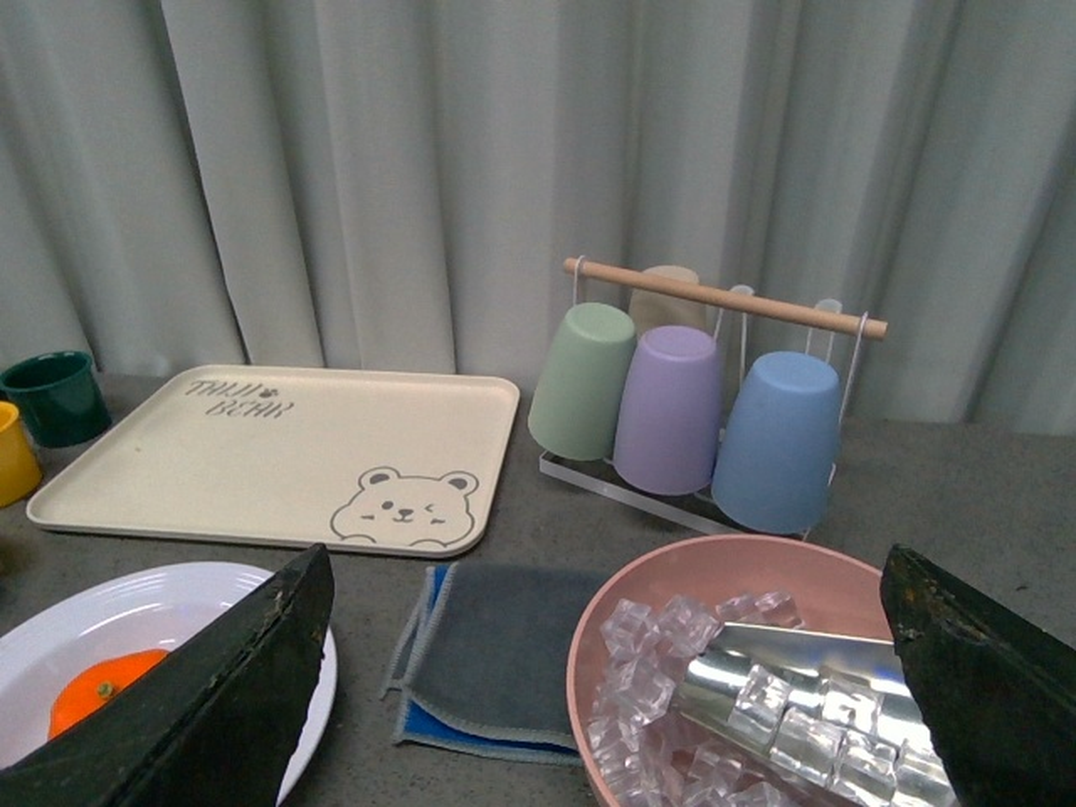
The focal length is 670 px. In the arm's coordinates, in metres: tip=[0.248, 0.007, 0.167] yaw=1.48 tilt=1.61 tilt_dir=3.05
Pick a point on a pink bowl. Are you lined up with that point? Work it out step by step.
Pink bowl: pixel (715, 567)
Where the gripper would land if it went straight down: below the picture
Error right in the picture ≈ 0.087 m
Error up in the picture ≈ 0.218 m
Picture right, in the arm's axes = (cos(yaw), sin(yaw)) = (cos(1.48), sin(1.48)) = (0.091, 0.996)
Picture up, in the arm's axes = (-sin(yaw), cos(yaw)) = (-0.996, 0.091)
Move = error right * picture right + error up * picture up = 0.087 * (0.091, 0.996) + 0.218 * (-0.996, 0.091) = (-0.209, 0.106) m
Goal = tip + move = (0.248, 0.007) + (-0.209, 0.106) = (0.039, 0.113) m
Length of the move = sqrt((-0.209)^2 + 0.106^2) = 0.234 m
Lined up (within 0.02 m)? 0.234 >= 0.02, so no
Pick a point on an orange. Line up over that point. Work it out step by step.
Orange: pixel (106, 680)
Where the gripper would land if it went straight down: below the picture
Error right in the picture ≈ -0.239 m
Error up in the picture ≈ 0.161 m
Picture right, in the arm's axes = (cos(yaw), sin(yaw)) = (cos(1.48), sin(1.48)) = (0.091, 0.996)
Picture up, in the arm's axes = (-sin(yaw), cos(yaw)) = (-0.996, 0.091)
Move = error right * picture right + error up * picture up = -0.239 * (0.091, 0.996) + 0.161 * (-0.996, 0.091) = (-0.182, -0.223) m
Goal = tip + move = (0.248, 0.007) + (-0.182, -0.223) = (0.066, -0.216) m
Length of the move = sqrt((-0.182)^2 + (-0.223)^2) = 0.288 m
Lined up before moving (within 0.02 m)? 0.288 >= 0.02, so no
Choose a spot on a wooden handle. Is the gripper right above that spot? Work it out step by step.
Wooden handle: pixel (775, 310)
Where the gripper would land if it went straight down: below the picture
Error right in the picture ≈ 0.161 m
Error up in the picture ≈ 0.389 m
Picture right, in the arm's axes = (cos(yaw), sin(yaw)) = (cos(1.48), sin(1.48)) = (0.091, 0.996)
Picture up, in the arm's axes = (-sin(yaw), cos(yaw)) = (-0.996, 0.091)
Move = error right * picture right + error up * picture up = 0.161 * (0.091, 0.996) + 0.389 * (-0.996, 0.091) = (-0.373, 0.196) m
Goal = tip + move = (0.248, 0.007) + (-0.373, 0.196) = (-0.125, 0.203) m
Length of the move = sqrt((-0.373)^2 + 0.196^2) = 0.421 m
Lined up (within 0.02 m)? 0.421 >= 0.02, so no
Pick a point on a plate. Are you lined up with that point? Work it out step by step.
Plate: pixel (158, 606)
Where the gripper would land if it went straight down: below the picture
Error right in the picture ≈ -0.263 m
Error up in the picture ≈ 0.245 m
Picture right, in the arm's axes = (cos(yaw), sin(yaw)) = (cos(1.48), sin(1.48)) = (0.091, 0.996)
Picture up, in the arm's axes = (-sin(yaw), cos(yaw)) = (-0.996, 0.091)
Move = error right * picture right + error up * picture up = -0.263 * (0.091, 0.996) + 0.245 * (-0.996, 0.091) = (-0.268, -0.240) m
Goal = tip + move = (0.248, 0.007) + (-0.268, -0.240) = (-0.020, -0.233) m
Length of the move = sqrt((-0.268)^2 + (-0.240)^2) = 0.360 m
Lined up (within 0.02 m)? 0.360 >= 0.02, so no
